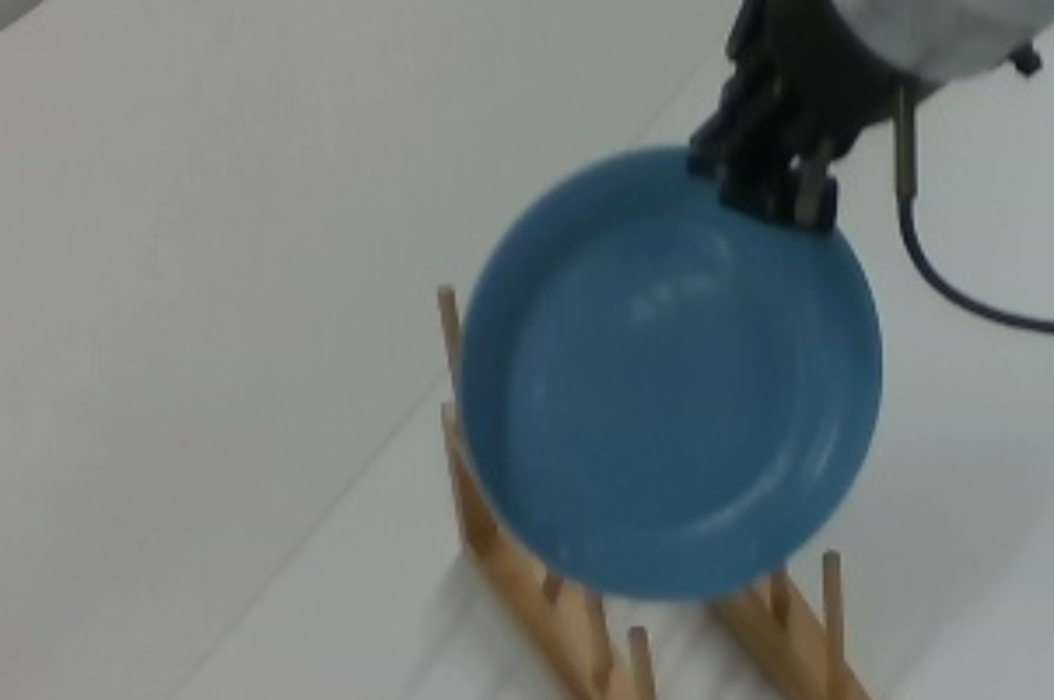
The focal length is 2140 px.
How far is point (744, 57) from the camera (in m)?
0.847
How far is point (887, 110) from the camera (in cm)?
78.0
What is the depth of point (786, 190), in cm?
81.5
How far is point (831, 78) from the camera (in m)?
0.765
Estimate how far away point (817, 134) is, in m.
0.796
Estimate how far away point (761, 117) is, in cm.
82.7
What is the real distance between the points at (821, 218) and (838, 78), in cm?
6.8
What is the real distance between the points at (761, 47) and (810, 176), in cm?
6.1
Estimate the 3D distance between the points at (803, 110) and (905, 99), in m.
0.046
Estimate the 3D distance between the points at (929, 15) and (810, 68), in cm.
7.4
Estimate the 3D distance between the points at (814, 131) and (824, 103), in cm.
1.9
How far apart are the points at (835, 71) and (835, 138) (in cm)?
4.7
